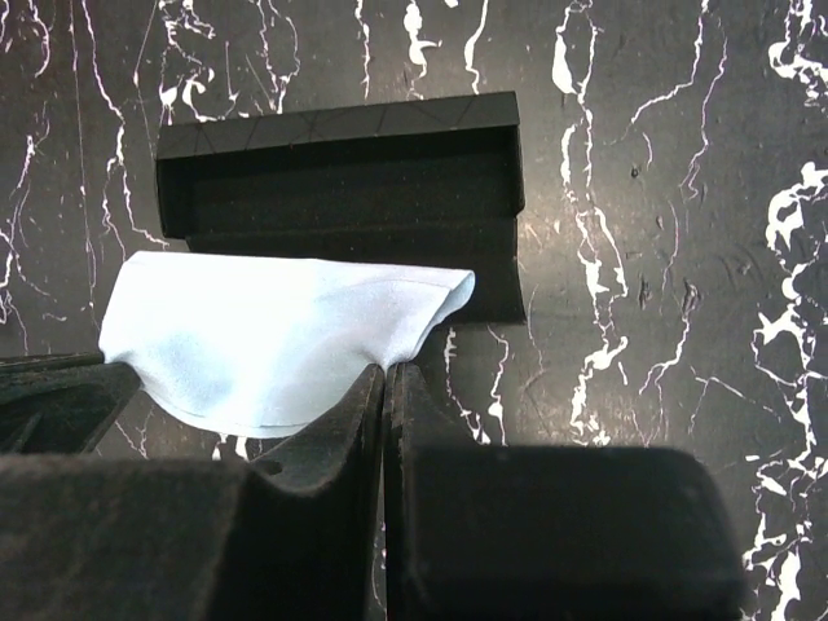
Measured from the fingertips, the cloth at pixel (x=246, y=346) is 56 mm away.
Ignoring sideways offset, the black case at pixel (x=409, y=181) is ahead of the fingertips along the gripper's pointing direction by 124 mm.
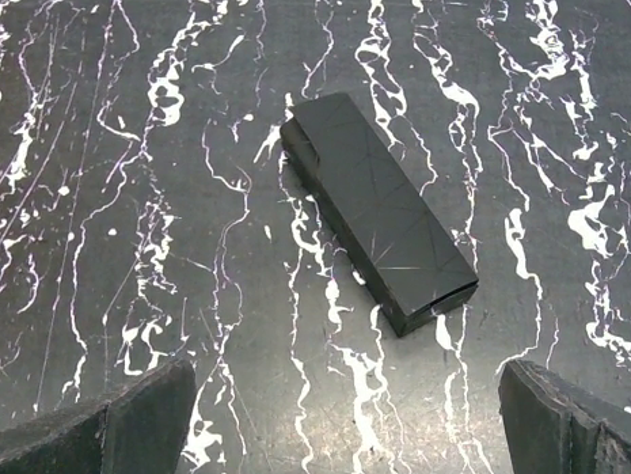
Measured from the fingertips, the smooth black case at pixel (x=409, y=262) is 171 mm away.
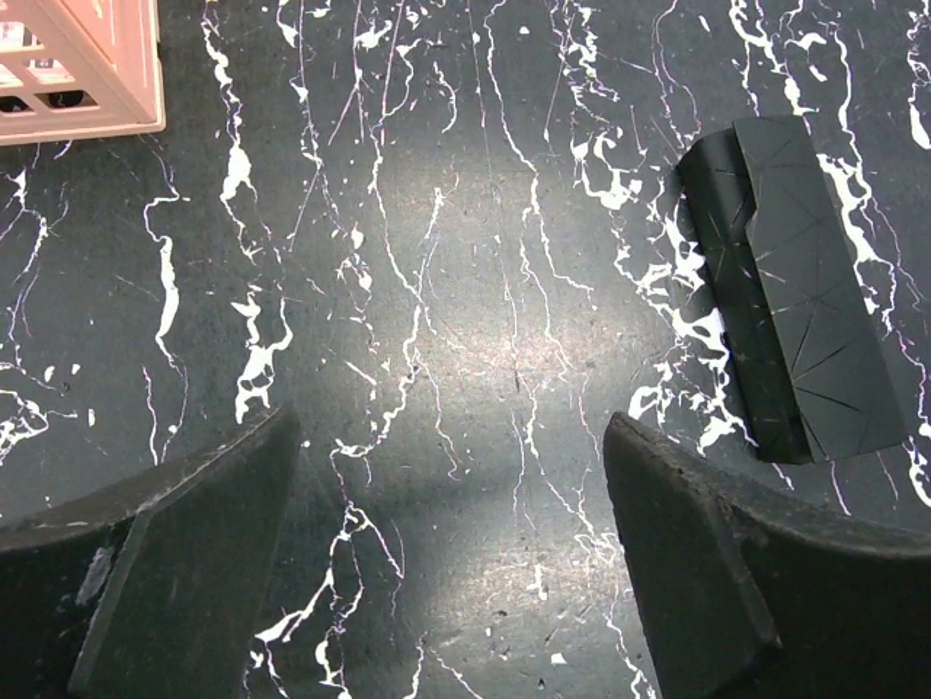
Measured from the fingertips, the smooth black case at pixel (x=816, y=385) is 186 mm away.
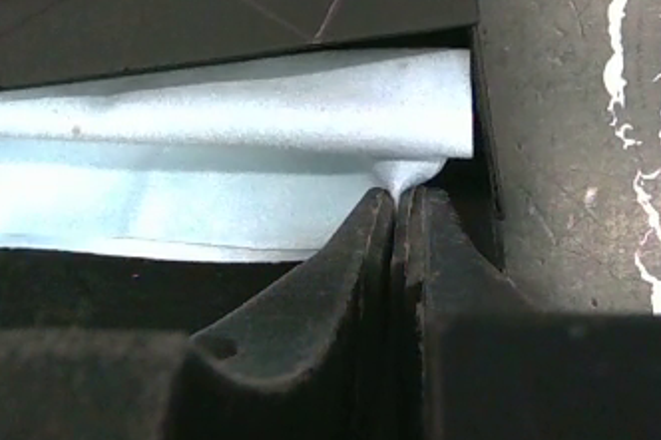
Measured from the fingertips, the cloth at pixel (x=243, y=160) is 31 mm away.
